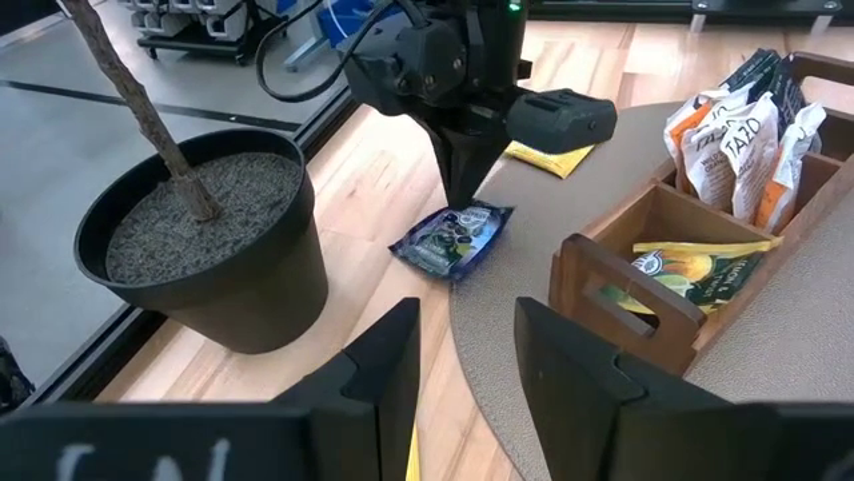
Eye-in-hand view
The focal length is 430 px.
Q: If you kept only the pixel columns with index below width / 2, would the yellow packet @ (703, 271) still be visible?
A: No.
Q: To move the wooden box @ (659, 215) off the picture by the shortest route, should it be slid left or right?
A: Right.
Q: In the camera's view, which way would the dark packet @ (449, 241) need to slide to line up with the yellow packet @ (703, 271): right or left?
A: Right.
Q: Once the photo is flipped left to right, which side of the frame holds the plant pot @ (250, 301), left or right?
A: Right.
